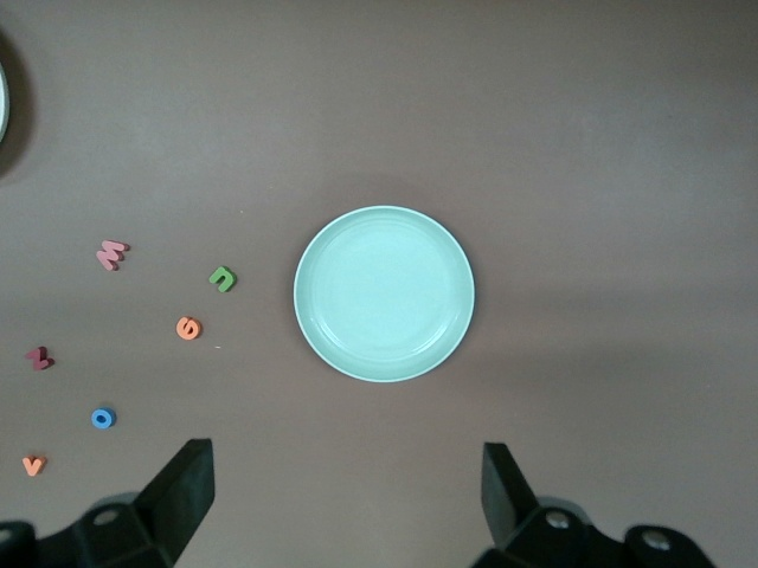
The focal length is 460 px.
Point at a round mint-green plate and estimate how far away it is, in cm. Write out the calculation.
Location: (383, 278)
Opposite edges: (294, 294), (474, 294)
Apparent size = 474 - 294 = 180 px
Real size ≈ 19.8 cm
Depth = focal length · real size / apparent size = 460 · 19.8 / 180 = 50.6 cm
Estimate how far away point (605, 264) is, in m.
0.518
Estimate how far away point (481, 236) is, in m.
0.515
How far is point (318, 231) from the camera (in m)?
0.517
